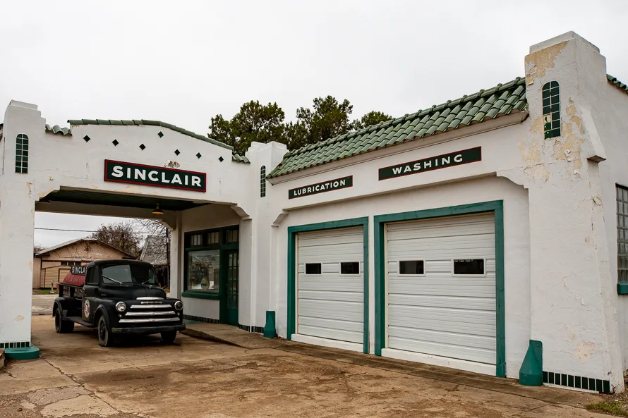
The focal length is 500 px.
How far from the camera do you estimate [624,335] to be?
25.4 feet

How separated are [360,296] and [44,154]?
6.98 meters

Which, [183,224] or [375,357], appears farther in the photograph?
[183,224]

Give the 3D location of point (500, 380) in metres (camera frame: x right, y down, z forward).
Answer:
(2.77, 2.59, 7.72)

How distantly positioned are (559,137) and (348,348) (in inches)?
219

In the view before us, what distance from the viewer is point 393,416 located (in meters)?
5.56

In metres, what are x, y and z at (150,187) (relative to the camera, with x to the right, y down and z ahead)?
(-3.69, -0.47, 11.03)

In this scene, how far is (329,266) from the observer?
11.3 metres

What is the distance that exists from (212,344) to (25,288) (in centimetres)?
428

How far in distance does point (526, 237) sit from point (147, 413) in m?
5.96

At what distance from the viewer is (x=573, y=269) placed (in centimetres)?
725

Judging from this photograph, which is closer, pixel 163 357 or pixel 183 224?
pixel 163 357

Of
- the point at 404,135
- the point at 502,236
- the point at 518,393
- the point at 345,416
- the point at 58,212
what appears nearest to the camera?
the point at 345,416

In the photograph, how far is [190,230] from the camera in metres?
15.9

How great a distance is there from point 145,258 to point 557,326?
42389mm

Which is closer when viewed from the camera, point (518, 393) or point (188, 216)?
point (518, 393)

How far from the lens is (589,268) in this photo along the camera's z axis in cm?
711

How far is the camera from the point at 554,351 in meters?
7.30

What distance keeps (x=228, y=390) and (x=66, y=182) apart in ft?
19.0

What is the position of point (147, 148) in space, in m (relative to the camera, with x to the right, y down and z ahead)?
(-3.72, -1.35, 11.00)

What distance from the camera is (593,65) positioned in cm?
799

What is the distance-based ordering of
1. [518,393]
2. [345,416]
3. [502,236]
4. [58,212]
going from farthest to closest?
1. [58,212]
2. [502,236]
3. [518,393]
4. [345,416]

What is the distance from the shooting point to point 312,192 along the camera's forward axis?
37.9 feet
